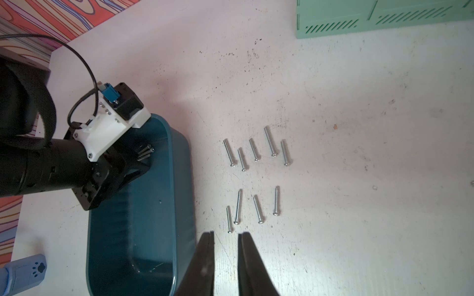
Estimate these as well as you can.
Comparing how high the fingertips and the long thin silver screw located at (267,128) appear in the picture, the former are lower.
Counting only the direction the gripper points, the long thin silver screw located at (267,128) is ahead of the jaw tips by 17.2 cm.
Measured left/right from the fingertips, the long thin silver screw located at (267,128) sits 5.3 cm right.
